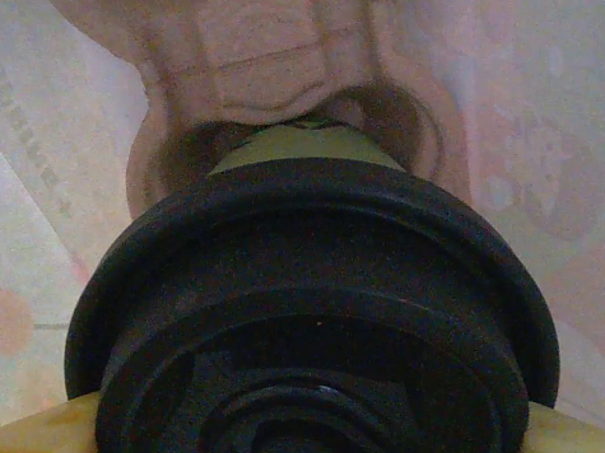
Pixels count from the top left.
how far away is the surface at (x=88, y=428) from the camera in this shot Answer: approx. 7.8 cm
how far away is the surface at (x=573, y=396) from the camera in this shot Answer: approx. 26.1 cm
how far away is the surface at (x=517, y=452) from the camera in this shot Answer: approx. 8.0 cm
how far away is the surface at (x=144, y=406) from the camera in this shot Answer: approx. 7.2 cm
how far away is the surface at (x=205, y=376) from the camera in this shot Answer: approx. 7.1 cm
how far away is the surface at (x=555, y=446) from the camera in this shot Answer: approx. 7.2 cm
